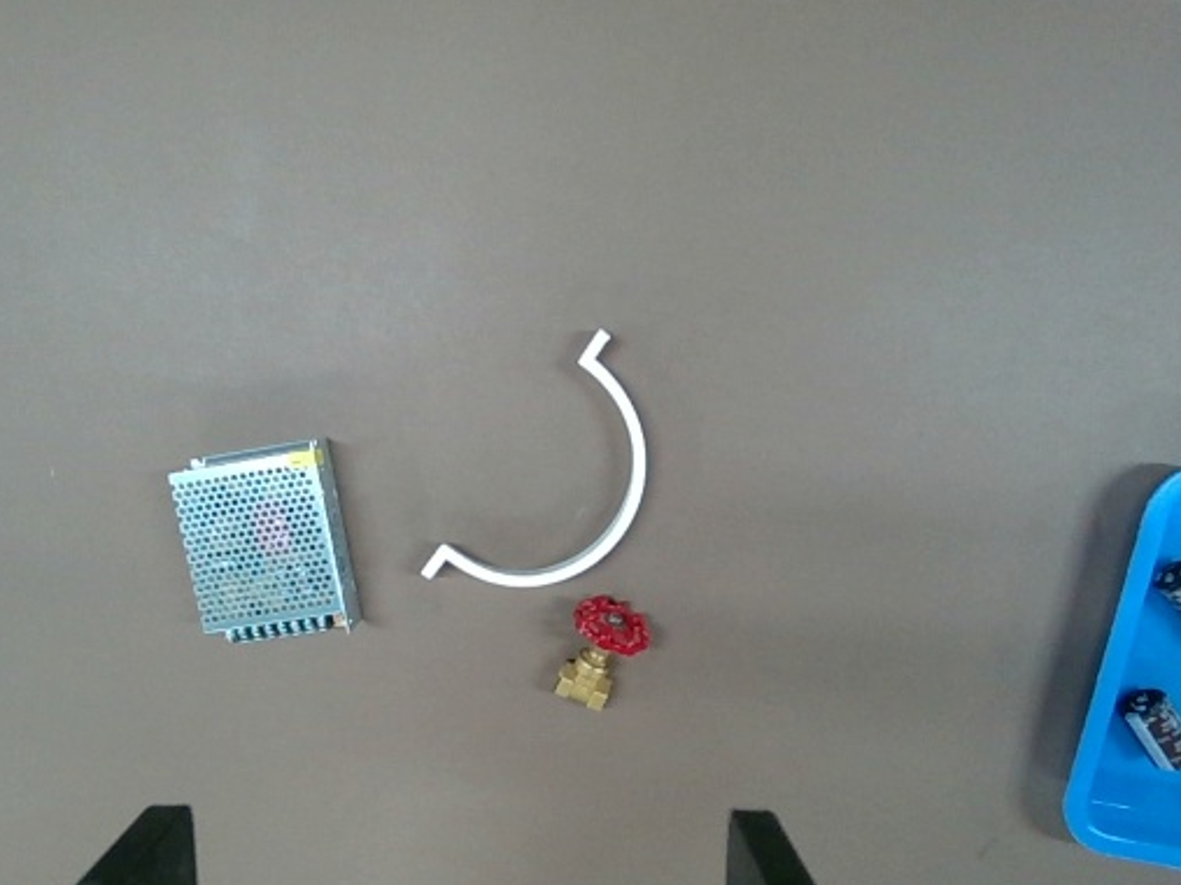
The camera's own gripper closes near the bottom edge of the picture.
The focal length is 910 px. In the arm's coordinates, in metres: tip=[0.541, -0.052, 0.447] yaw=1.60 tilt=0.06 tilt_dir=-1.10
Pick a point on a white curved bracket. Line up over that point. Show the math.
White curved bracket: at (522, 578)
Spot straight below the gripper: (541, 532)
Offset right in the picture ~ -0.013 m
Offset up in the picture ~ -0.028 m
Picture right, in the arm's axes = (cos(yaw), sin(yaw)) = (cos(1.60), sin(1.60)) = (-0.029, 1.000)
Picture up, in the arm's axes = (-sin(yaw), cos(yaw)) = (-1.000, -0.029)
Move = offset right * picture right + offset up * picture up = -0.013 * (-0.029, 1.000) + (-0.028) * (-1.000, -0.029) = (0.028, -0.012) m
Target = tip + move = (0.541, -0.052) + (0.028, -0.012) = (0.569, -0.064) m
Distance to move = sqrt(0.028**2 + (-0.012)**2) = 0.030 m
Lined up before moving (within 0.02 m)? 0.030 >= 0.02, so no
